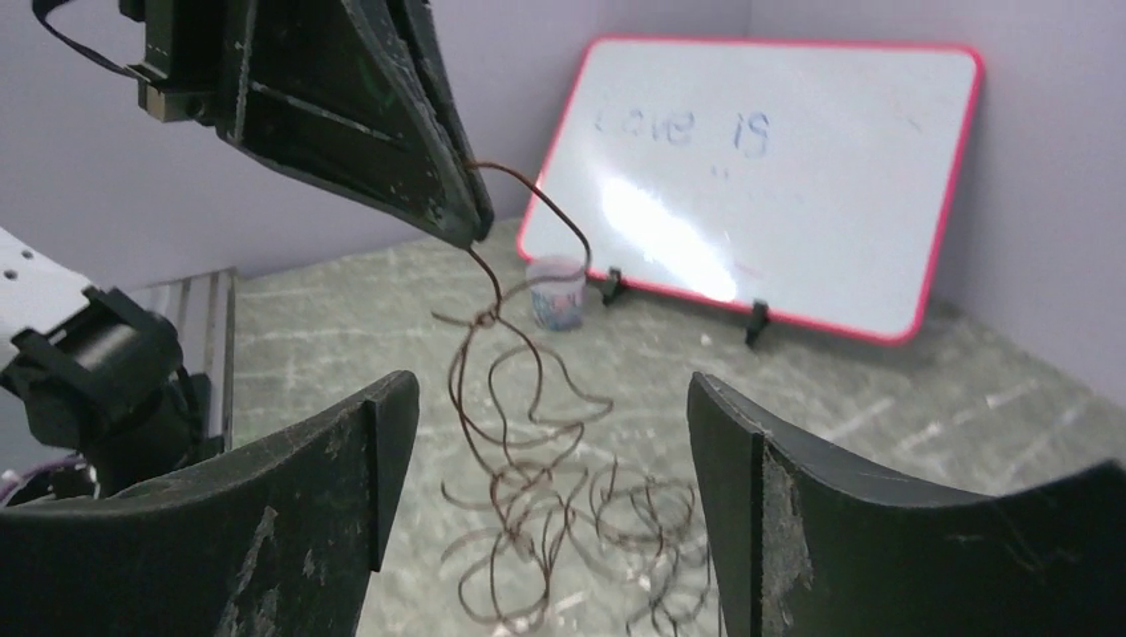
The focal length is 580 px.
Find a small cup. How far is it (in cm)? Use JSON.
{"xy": [557, 295], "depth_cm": 56.3}
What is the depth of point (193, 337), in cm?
58.9
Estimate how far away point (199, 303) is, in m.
0.637
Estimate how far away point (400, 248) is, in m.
0.721
